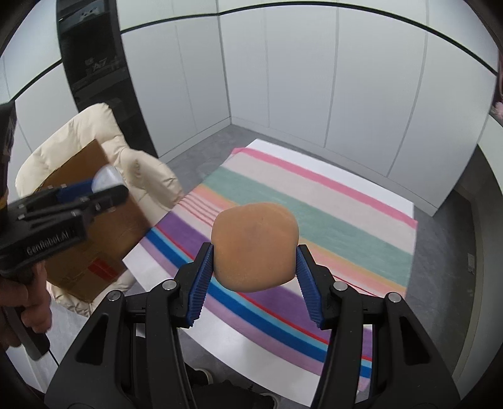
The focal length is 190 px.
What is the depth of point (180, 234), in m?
0.397
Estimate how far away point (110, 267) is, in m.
0.346
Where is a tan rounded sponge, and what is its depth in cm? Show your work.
Position in the image: (254, 238)
Edges: (214, 250), (297, 244)
Size in the image = √((297 − 214)² + (250 − 244)²) = 83 px
Physical size ≈ 5.0 cm
Depth = focal length × physical size ÷ size in the image = 190 × 5.0 ÷ 83 = 11.4 cm
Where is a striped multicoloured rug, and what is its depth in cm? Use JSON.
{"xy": [355, 235], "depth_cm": 37.0}
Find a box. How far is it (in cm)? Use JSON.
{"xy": [124, 232], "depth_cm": 35.1}
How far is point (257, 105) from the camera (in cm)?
136.5
